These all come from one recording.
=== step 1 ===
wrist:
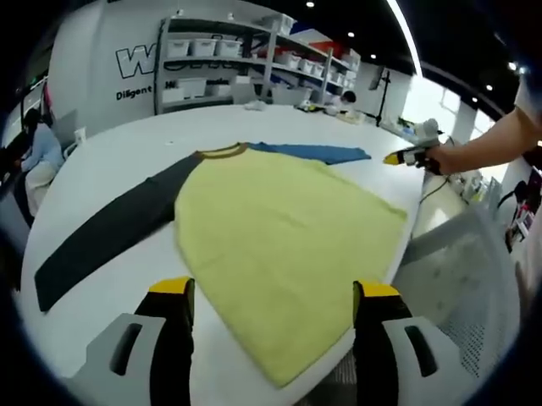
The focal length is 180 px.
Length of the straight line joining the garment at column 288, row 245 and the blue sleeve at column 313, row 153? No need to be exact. 342 millimetres.
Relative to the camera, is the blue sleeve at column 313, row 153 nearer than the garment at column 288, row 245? No.
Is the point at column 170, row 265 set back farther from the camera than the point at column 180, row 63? No.
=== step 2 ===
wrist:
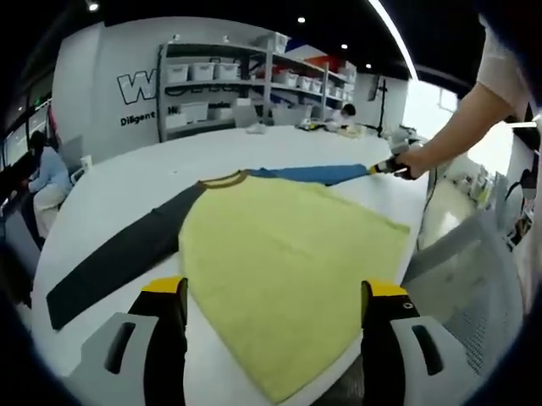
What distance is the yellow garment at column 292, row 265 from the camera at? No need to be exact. 230 millimetres.
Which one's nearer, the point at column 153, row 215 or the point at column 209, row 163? The point at column 153, row 215.
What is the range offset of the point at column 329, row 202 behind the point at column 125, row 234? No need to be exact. 140 millimetres.
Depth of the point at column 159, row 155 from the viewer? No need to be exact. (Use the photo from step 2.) 654 millimetres.
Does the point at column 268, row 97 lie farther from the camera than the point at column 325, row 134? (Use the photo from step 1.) Yes.
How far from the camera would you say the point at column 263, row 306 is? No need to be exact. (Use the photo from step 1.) 153 millimetres.
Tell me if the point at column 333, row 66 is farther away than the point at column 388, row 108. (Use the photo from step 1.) No.
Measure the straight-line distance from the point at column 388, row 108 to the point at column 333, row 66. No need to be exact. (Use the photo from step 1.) 2250 millimetres.
